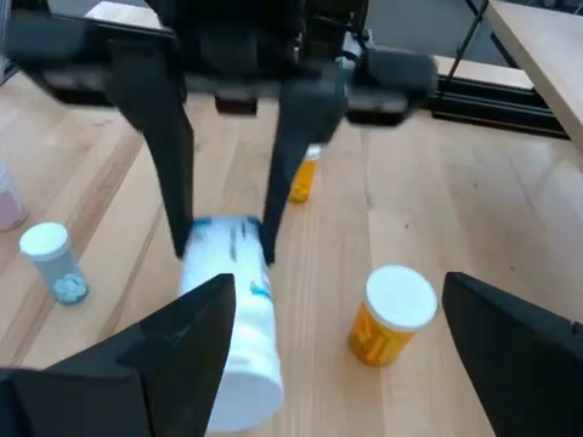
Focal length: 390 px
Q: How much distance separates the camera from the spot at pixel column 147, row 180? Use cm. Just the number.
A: 37.3
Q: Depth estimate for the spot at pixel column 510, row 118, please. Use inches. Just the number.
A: 20.3
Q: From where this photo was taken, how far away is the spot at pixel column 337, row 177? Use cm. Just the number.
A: 40.8
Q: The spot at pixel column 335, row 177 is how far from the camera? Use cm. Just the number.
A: 40.8
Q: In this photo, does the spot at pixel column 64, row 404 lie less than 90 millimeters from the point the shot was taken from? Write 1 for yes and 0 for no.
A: 1
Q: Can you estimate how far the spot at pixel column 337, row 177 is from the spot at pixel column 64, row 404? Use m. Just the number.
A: 0.378
